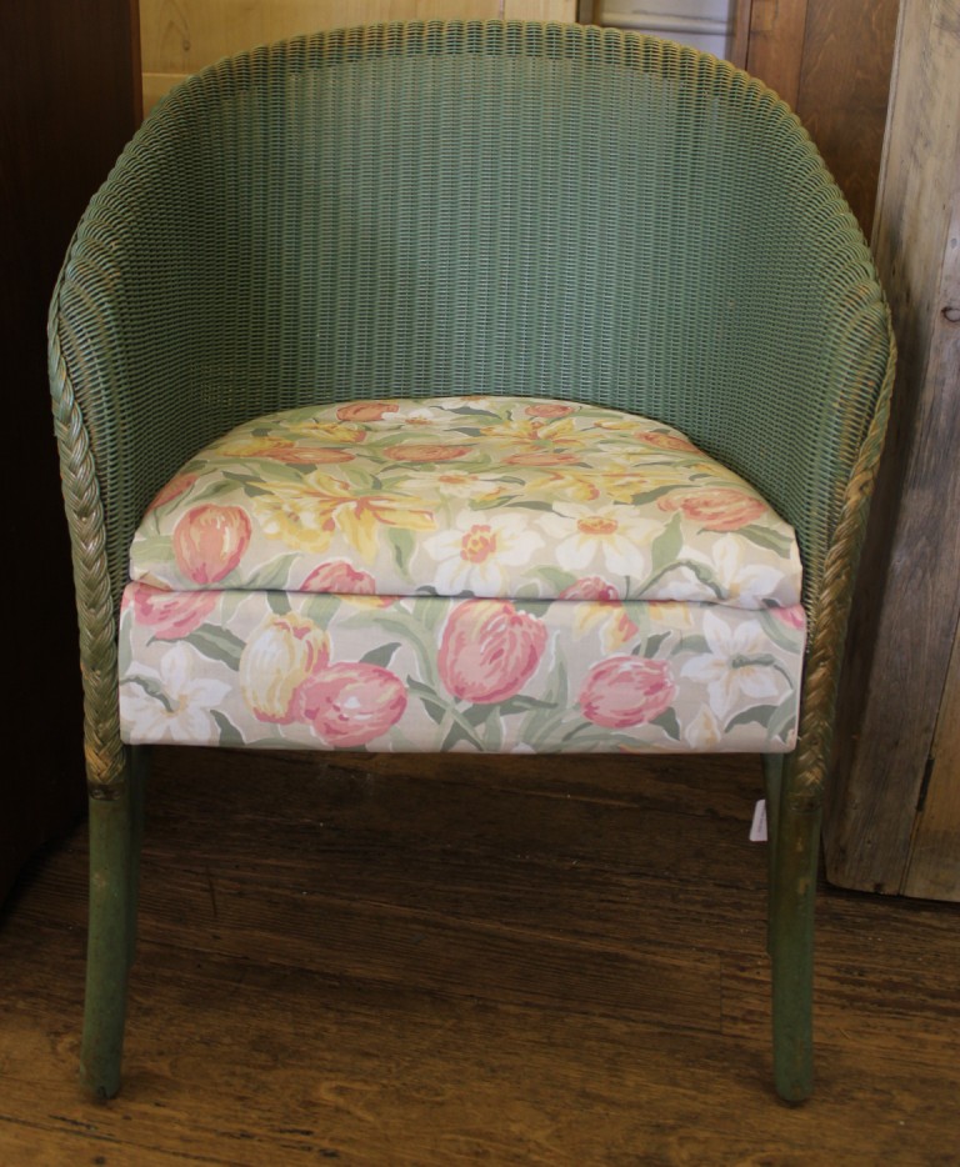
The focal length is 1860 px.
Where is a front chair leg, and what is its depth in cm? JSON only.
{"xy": [110, 925], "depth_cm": 123.1}
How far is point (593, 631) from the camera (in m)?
1.17
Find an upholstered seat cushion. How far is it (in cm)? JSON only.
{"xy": [455, 674], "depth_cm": 117.1}
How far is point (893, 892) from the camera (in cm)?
151.4
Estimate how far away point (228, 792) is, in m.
1.66
